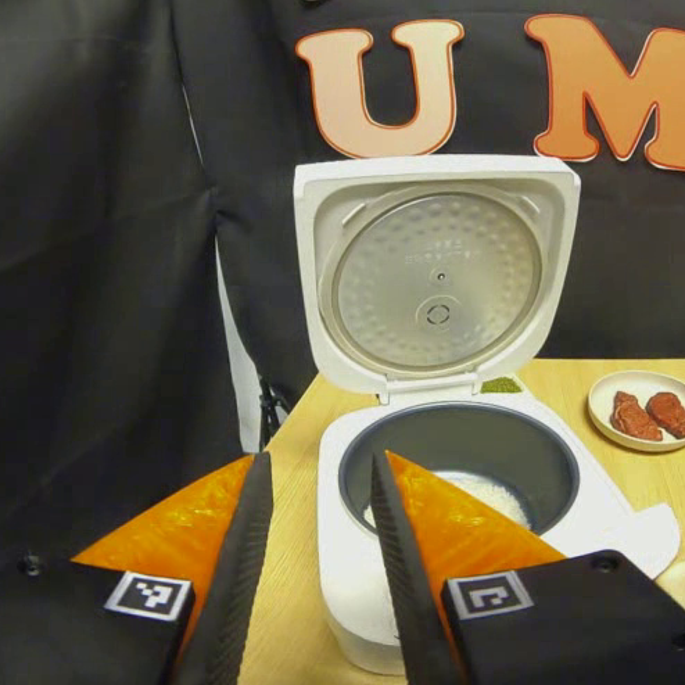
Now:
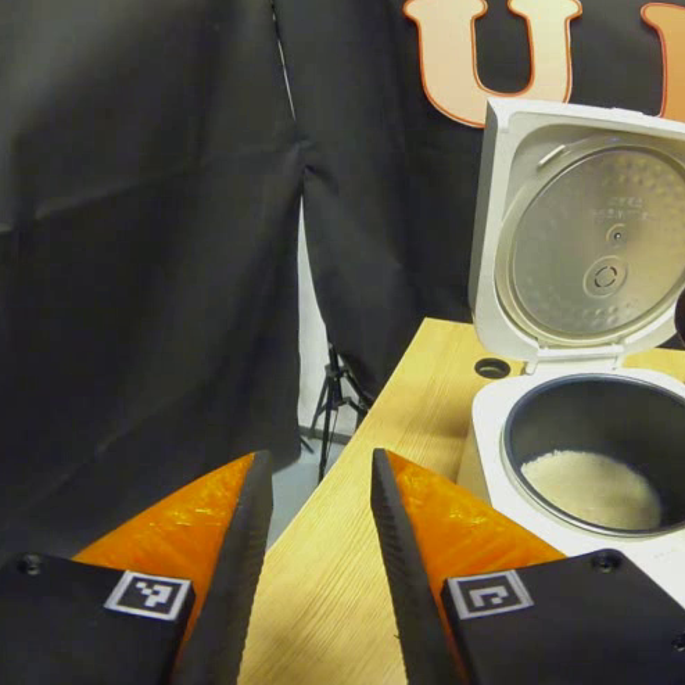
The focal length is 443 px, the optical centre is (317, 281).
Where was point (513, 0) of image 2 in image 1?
[397, 31]
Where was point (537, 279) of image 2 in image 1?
[367, 322]
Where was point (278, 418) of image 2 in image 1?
[220, 443]
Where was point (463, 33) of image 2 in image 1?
[352, 69]
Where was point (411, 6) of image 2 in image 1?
[302, 46]
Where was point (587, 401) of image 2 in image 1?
[445, 427]
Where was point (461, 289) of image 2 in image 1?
hidden
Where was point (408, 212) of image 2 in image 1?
hidden
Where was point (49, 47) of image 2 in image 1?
out of view
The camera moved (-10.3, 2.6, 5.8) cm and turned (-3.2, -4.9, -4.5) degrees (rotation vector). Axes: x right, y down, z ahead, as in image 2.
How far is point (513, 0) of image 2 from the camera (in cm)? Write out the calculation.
Match in image 1: (397, 31)
Lens distortion: too large to triangulate
Depth ≈ 59.1 cm
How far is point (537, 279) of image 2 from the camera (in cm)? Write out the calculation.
Match in image 1: (367, 322)
Lens distortion: too large to triangulate
Depth ≈ 32.8 cm
